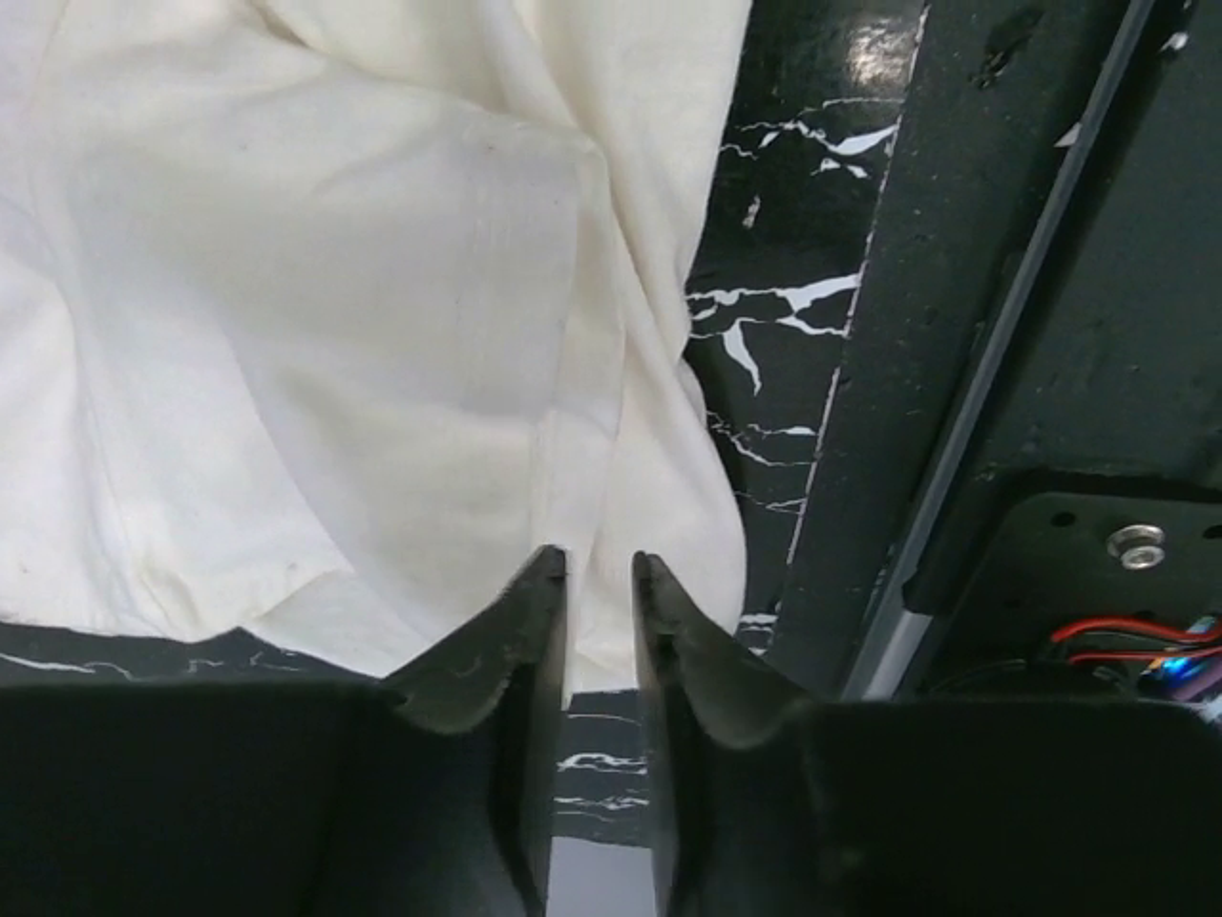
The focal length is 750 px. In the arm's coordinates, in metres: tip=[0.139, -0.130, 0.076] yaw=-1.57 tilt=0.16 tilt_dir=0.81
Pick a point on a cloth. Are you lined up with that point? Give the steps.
Cloth: pixel (346, 258)
Going straight down, the gripper lands at: (629, 418)
Offset right in the picture ≈ -0.063 m
Offset up in the picture ≈ 0.038 m
Picture right, in the arm's axes = (cos(yaw), sin(yaw)) = (cos(-1.57), sin(-1.57)) = (0.001, -1.000)
Picture up, in the arm's axes = (-sin(yaw), cos(yaw)) = (1.000, 0.001)
Move = offset right × picture right + offset up × picture up = -0.063 × (0.001, -1.000) + 0.038 × (1.000, 0.001) = (0.038, 0.063) m
Goal = tip + move = (0.139, -0.130) + (0.038, 0.063) = (0.177, -0.067) m
Distance to move = √(0.038² + 0.063²) = 0.074 m
Lined up (within 0.02 m)? 0.074 ≥ 0.02, so no
